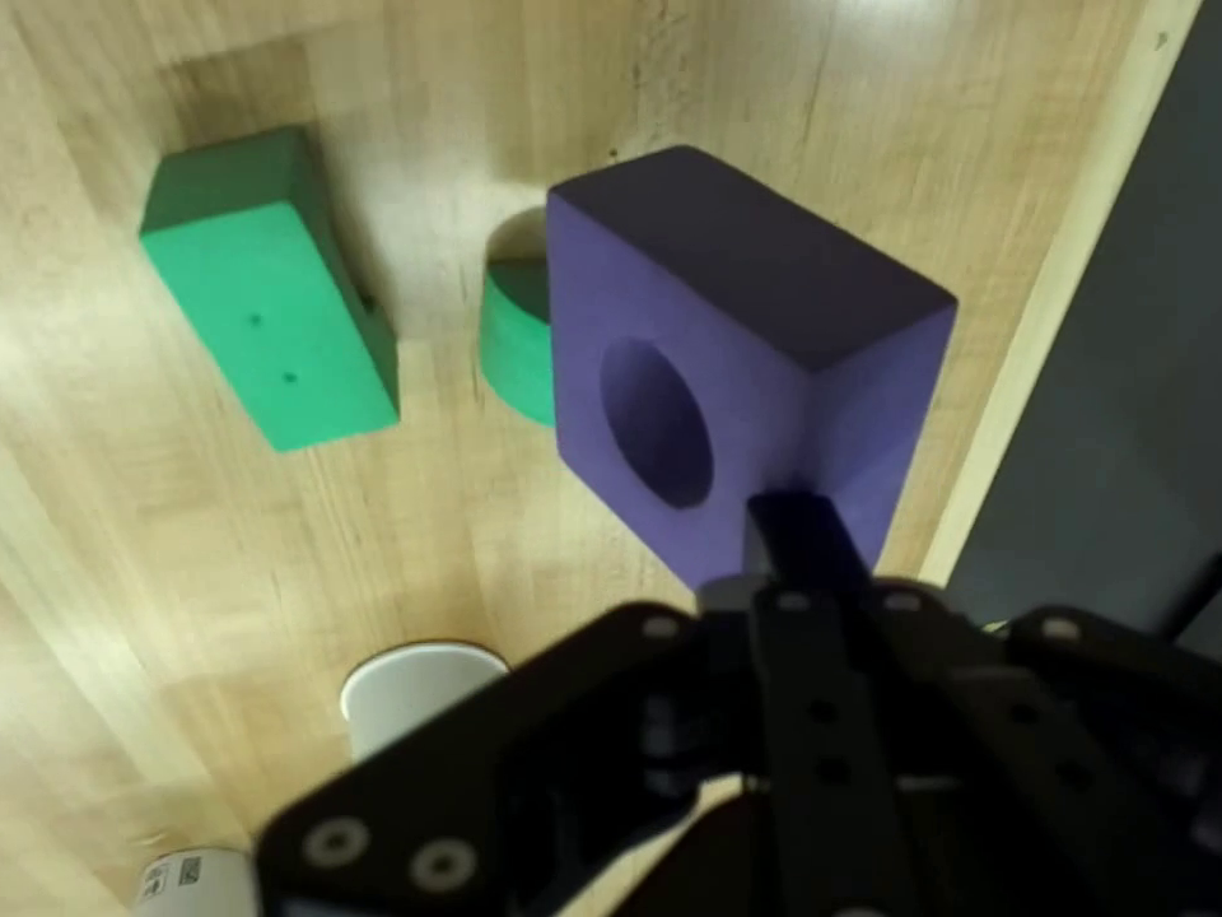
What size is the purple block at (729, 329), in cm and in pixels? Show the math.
Real span ≈ 8.1 cm
Endpoints: (654, 553), (775, 193)
Span in the image = √((775 − 654)² + (553 − 193)²) = 380 px
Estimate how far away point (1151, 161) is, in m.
1.519
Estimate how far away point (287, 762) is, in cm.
44.4
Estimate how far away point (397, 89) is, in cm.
23.7
